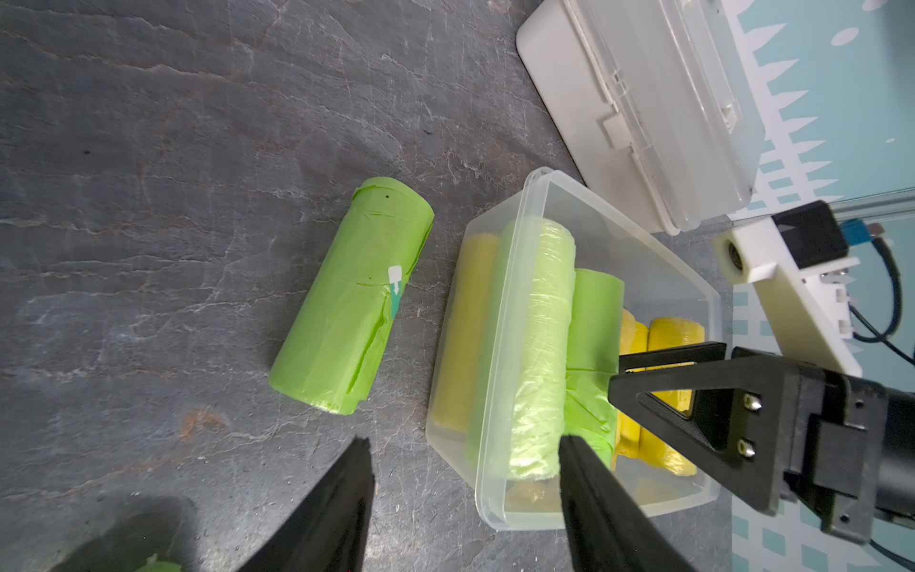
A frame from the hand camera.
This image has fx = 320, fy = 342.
Q1. Please tell me the depth of the green roll @ (329,360) as seen from the camera. Use inches. Roughly is fine. Number only.
A1. 6

Q2. Are the gripper fingertips closer than 2 inches to the storage box @ (468,423)?
A2. No

Q3. How far should the hand move laterally to line up with the green roll @ (329,360)? Use inches. Roughly is fine.
A3. 3 left

